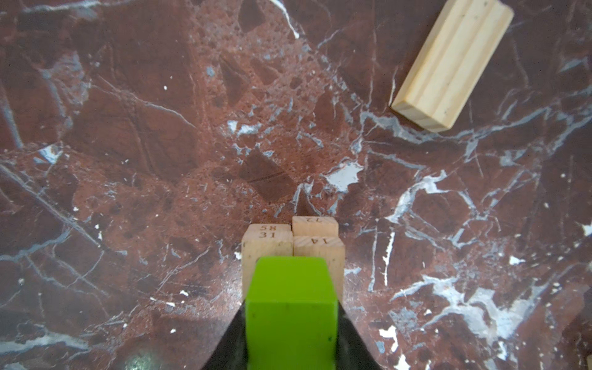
Is the gripper currently to the right of the loose tan bar seen at column 452, row 64, so that it must move left? Write 1 for yes and 0 for no.

0

Before grasping the lime-green bar seen at column 291, row 304, what lateral and vertical alignment move is needed? I need it in inches. A rough figure will do. Leave out the unit. Count right and down as positive.

0, -1

How much more must the gripper move forward for its fingers to be level with the loose tan bar seen at column 452, row 64? I need it in inches. A rough figure will do. Leave out the unit.

2

Given the wrist camera frame, should the end effector be moved up or down to point directly at the loose tan bar seen at column 452, row 64?

up

